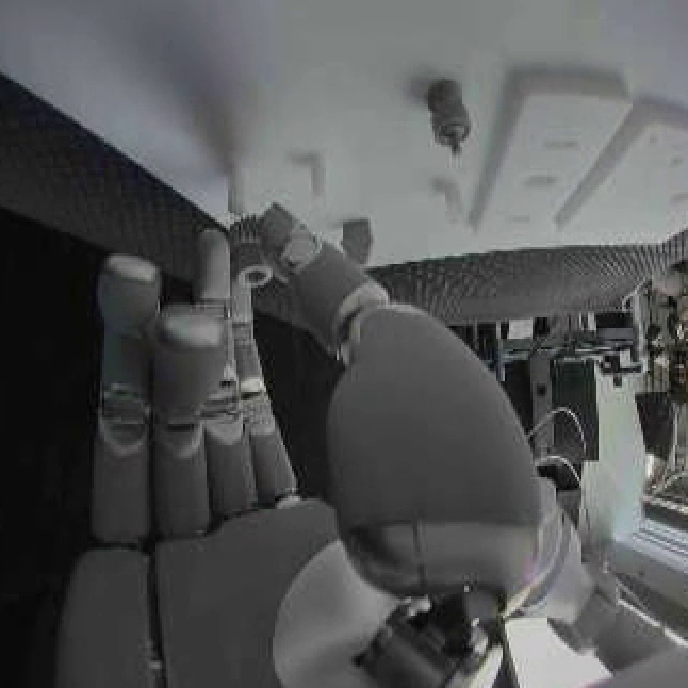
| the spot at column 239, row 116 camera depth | 0.09 metres |
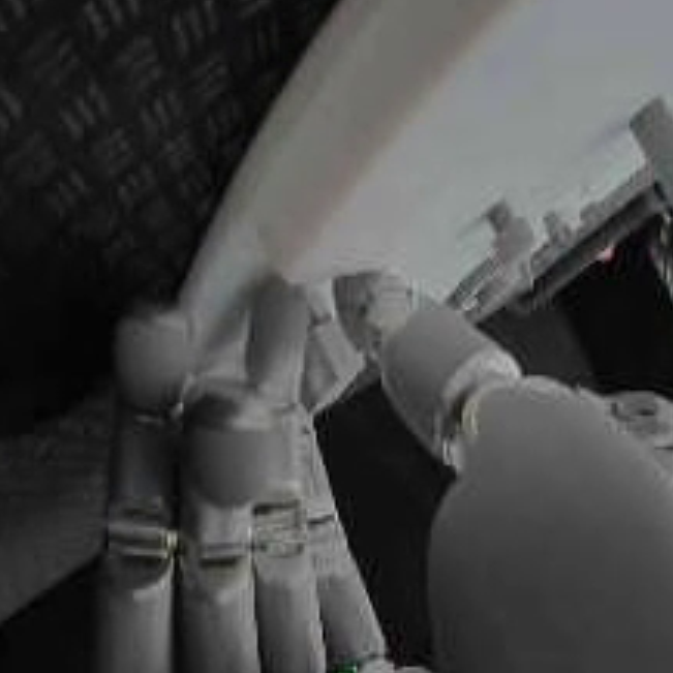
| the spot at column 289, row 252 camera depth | 0.07 metres |
